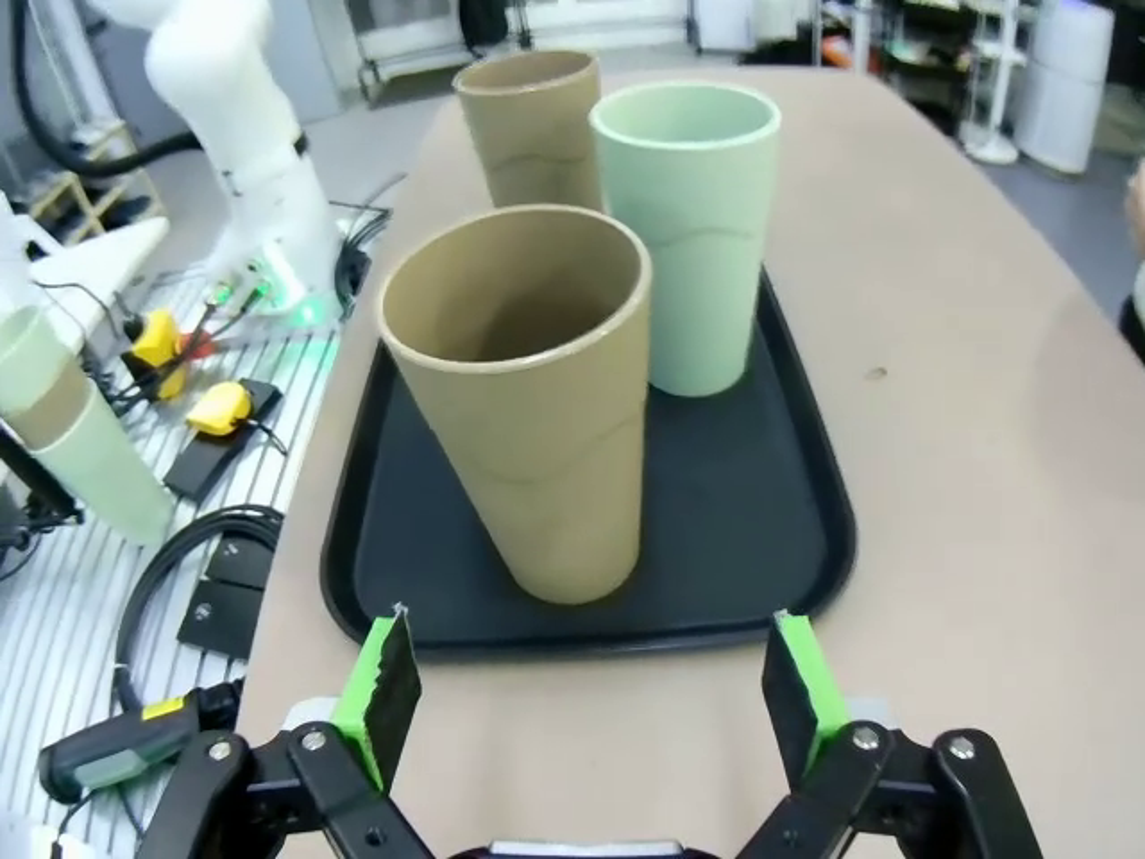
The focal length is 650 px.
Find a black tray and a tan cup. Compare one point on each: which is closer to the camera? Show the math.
Black tray: at (748, 523), depth ≈ 30.9 cm
Tan cup: at (514, 317), depth ≈ 25.1 cm
Depths: 25.1 < 30.9
Closer to the camera: tan cup
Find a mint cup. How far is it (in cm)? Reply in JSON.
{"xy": [686, 147], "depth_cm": 24.0}
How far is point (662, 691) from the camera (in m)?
0.265
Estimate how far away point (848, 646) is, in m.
0.264
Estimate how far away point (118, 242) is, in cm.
85.8
